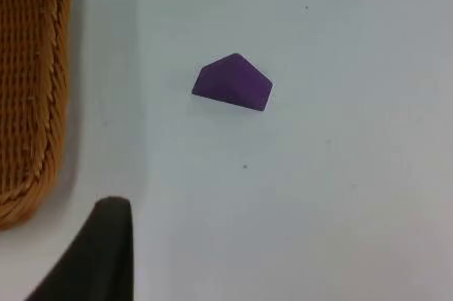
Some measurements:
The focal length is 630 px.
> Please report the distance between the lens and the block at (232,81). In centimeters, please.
It's 46.1 cm away.
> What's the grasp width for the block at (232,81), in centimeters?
3.9 cm
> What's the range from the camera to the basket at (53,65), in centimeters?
44.8 cm.
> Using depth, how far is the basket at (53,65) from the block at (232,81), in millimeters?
Just about 131 mm.
